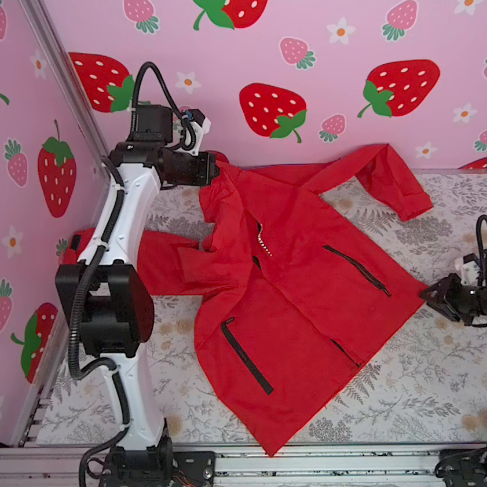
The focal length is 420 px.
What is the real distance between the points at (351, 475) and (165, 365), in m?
0.422
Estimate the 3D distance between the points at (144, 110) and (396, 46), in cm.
59.8
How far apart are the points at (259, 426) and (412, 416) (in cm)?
29.5
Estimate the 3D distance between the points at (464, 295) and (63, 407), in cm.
81.9
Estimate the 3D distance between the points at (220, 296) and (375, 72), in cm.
64.6
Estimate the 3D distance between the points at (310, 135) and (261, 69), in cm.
23.8
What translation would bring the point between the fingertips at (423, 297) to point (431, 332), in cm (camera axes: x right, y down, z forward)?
0.9, 7.1, -2.4
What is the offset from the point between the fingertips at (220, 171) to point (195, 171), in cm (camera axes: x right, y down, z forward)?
-2.9, 1.0, -10.6
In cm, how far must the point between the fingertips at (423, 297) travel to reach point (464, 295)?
12.4
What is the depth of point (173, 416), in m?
0.819
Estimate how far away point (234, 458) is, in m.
0.778
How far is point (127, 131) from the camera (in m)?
1.159
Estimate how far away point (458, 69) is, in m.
1.033
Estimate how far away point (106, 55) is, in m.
0.993
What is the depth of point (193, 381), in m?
0.861
